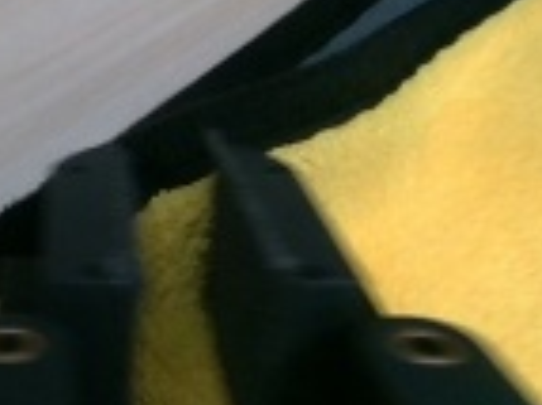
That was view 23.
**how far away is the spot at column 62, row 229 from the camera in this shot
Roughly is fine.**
3 inches from the camera.

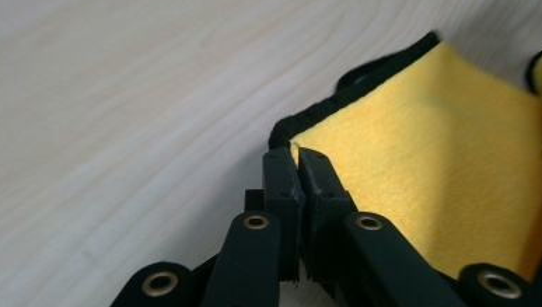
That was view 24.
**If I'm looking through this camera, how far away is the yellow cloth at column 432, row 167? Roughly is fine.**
7 inches, roughly.

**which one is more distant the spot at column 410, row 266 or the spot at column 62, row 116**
My answer is the spot at column 62, row 116.

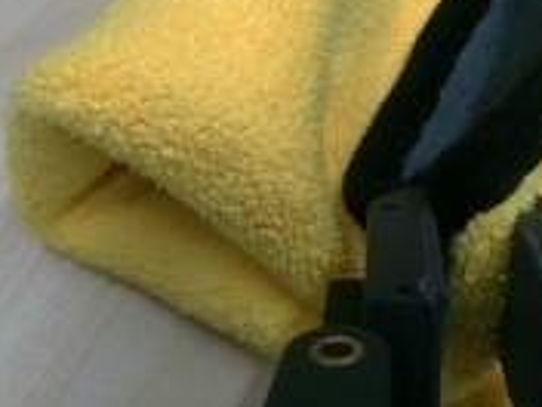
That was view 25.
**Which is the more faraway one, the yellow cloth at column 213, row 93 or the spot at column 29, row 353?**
The spot at column 29, row 353 is deeper.

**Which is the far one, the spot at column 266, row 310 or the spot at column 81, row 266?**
The spot at column 81, row 266.

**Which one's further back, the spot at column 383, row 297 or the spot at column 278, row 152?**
That would be the spot at column 278, row 152.

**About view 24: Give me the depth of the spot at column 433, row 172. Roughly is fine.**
7 inches.

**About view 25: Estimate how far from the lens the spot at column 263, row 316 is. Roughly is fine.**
The depth is 4 inches.

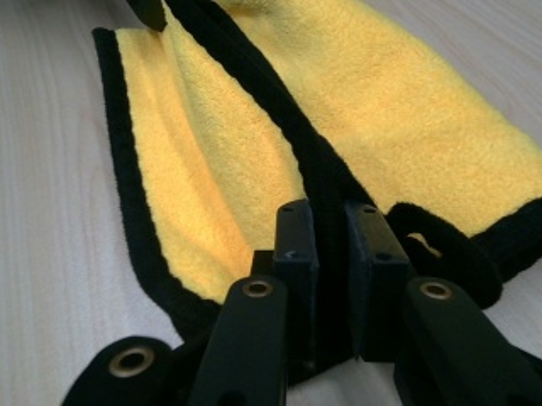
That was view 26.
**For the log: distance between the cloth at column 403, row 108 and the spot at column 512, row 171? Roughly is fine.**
Somewhere around 2 inches.

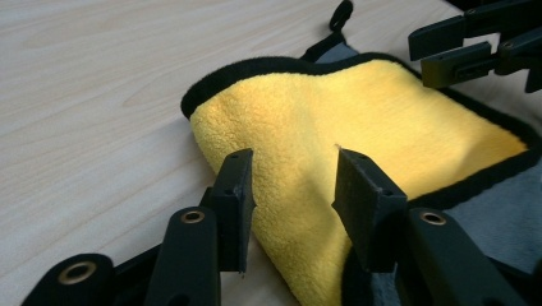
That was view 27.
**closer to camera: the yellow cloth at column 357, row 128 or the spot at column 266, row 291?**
Pretty sure it's the spot at column 266, row 291.

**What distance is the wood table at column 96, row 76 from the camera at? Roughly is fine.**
Approximately 6 inches.

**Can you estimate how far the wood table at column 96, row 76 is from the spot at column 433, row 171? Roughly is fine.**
Just about 8 inches.

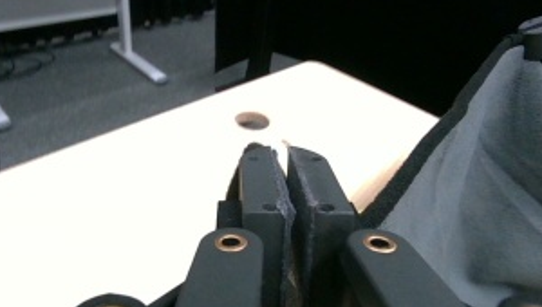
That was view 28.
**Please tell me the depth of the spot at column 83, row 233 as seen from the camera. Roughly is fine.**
The depth is 14 inches.

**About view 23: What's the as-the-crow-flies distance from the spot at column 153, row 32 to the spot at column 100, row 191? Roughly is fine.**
They're about 3 inches apart.

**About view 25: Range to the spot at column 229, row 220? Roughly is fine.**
About 4 inches from the camera.

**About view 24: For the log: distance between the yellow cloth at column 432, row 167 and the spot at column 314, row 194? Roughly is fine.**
Best guess: 5 inches.

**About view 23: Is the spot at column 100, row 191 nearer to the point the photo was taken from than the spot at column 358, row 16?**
yep

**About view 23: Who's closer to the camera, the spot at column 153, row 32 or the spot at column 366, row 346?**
The spot at column 366, row 346, by the look of it.

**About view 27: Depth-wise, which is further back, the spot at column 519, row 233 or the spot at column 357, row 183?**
The spot at column 519, row 233 sits farther back.

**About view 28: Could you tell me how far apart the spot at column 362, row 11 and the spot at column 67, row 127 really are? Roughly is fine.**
It comes to 51 inches.

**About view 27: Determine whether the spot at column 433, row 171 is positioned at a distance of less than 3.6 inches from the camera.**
nope

